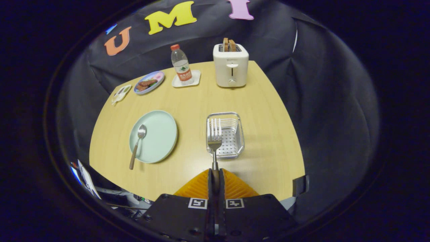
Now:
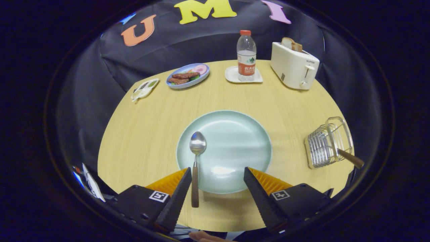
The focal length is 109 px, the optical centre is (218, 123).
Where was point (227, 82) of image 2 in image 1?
[172, 87]
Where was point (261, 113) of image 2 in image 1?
[184, 111]
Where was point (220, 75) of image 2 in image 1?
[170, 81]
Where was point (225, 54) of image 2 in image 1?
hidden
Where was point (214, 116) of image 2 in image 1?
[152, 114]
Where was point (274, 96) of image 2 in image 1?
[202, 96]
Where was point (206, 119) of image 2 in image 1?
[148, 117]
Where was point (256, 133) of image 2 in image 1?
[172, 125]
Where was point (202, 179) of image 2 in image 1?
[141, 154]
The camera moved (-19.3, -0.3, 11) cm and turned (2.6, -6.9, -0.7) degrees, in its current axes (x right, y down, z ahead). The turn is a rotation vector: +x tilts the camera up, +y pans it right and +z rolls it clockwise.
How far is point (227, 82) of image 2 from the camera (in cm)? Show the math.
In image 1: (172, 87)
Lens distortion: too large to triangulate
Depth by eye ≈ 38.0 cm
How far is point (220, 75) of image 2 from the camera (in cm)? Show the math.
In image 1: (170, 81)
Lens distortion: too large to triangulate
Depth by eye ≈ 41.8 cm
